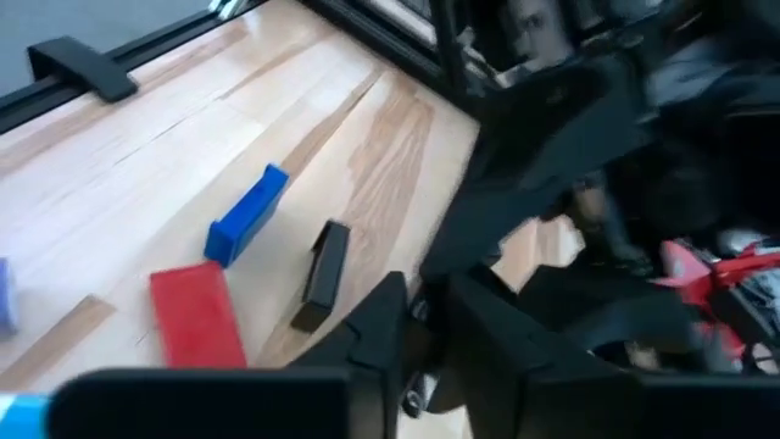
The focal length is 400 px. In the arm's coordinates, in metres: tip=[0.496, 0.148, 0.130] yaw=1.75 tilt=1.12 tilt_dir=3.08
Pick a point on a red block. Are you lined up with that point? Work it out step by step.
Red block: pixel (190, 299)
Where the gripper would land if lowered vertically: (418, 298)
Offset right in the picture: about -0.064 m
Offset up in the picture: about 0.043 m
Picture right, in the arm's axes = (cos(yaw), sin(yaw)) = (cos(1.75), sin(1.75)) = (-0.178, 0.984)
Picture up, in the arm's axes = (-sin(yaw), cos(yaw)) = (-0.984, -0.178)
Move = offset right * picture right + offset up * picture up = -0.064 * (-0.178, 0.984) + 0.043 * (-0.984, -0.178) = (-0.031, -0.071) m
Target = tip + move = (0.496, 0.148) + (-0.031, -0.071) = (0.465, 0.077) m
Length of the move = sqrt((-0.031)^2 + (-0.071)^2) = 0.077 m
Lined up (within 0.02 m)? 0.077 >= 0.02, so no
